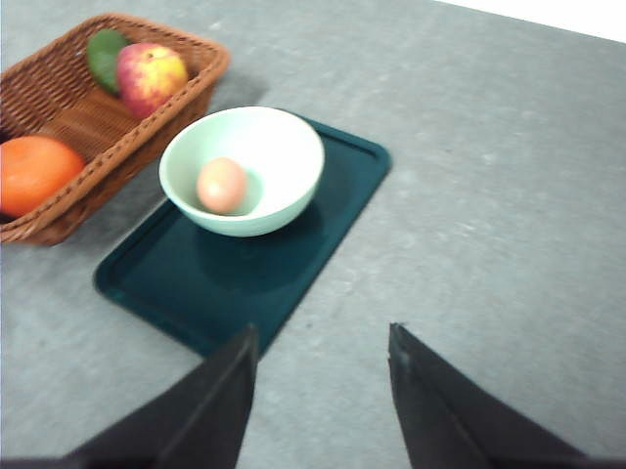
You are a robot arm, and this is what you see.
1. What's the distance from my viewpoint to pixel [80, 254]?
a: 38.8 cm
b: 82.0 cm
a
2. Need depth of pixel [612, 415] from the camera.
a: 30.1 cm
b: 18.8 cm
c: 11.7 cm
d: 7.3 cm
a
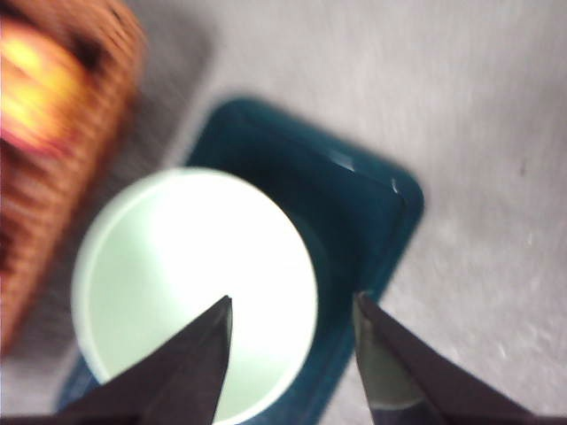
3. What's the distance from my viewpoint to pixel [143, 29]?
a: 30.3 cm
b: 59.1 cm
a
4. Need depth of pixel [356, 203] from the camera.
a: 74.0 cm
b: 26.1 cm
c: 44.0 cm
b
